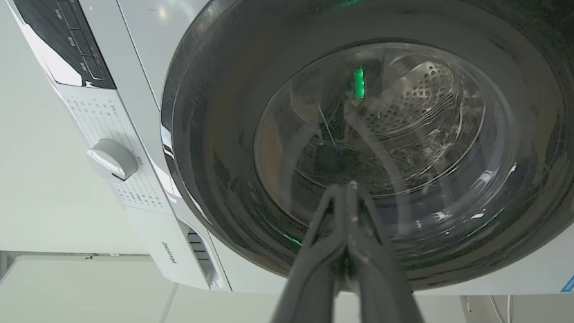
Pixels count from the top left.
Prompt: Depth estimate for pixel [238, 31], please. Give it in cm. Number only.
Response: 31.1

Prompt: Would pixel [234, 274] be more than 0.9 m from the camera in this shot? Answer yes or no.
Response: No

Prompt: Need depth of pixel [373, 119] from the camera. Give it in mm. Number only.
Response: 437

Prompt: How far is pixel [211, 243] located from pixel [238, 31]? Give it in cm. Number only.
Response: 35.6

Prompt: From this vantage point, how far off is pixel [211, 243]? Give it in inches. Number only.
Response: 22.1

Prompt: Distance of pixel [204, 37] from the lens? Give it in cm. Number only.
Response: 31.8

